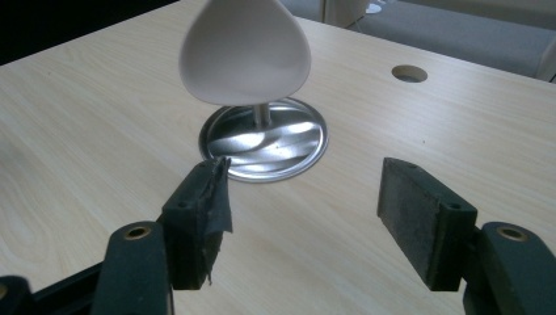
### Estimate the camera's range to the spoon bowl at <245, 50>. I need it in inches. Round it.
Around 8 in.

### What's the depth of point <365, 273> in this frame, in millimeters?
I'd say 221 mm.

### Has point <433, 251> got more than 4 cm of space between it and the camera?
yes

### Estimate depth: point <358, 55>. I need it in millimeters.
It's roughly 452 mm from the lens.

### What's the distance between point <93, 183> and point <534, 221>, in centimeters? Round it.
Roughly 42 cm in a straight line.

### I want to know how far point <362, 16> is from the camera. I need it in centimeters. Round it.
Around 226 cm.

